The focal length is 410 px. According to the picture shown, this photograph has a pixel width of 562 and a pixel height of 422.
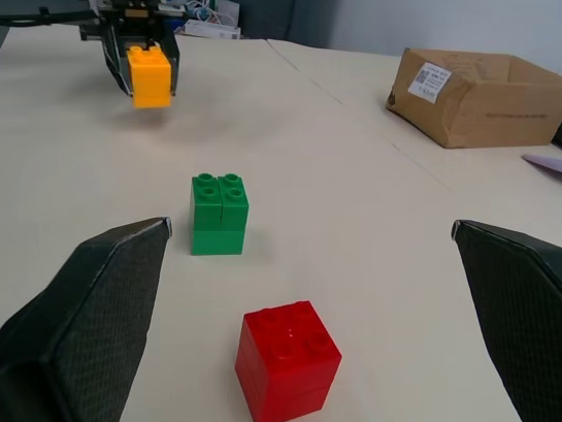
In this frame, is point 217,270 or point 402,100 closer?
point 217,270

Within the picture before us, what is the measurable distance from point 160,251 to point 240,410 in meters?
0.11

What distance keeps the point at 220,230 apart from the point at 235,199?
0.02m

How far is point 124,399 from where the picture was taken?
0.238ft

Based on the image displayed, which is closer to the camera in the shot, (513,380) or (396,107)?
(513,380)

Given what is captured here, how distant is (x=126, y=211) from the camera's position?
271 millimetres

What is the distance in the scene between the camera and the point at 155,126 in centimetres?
37.2

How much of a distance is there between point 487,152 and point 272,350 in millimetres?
443

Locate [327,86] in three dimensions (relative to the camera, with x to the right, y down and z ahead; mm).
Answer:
(68, -182, 591)

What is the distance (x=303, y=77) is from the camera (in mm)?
605

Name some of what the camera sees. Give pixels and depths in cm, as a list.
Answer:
- red cube [287,362]: 15.4 cm
- green cube [220,214]: 23.8 cm

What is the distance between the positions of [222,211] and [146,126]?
6.93 inches

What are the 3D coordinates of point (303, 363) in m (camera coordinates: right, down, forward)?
(0.009, 0.058, 0.155)

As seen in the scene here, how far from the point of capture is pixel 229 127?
401 millimetres

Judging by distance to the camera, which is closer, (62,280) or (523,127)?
(62,280)

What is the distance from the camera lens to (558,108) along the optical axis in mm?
539

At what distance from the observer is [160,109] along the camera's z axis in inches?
15.87

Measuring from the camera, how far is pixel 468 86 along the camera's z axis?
0.44 m
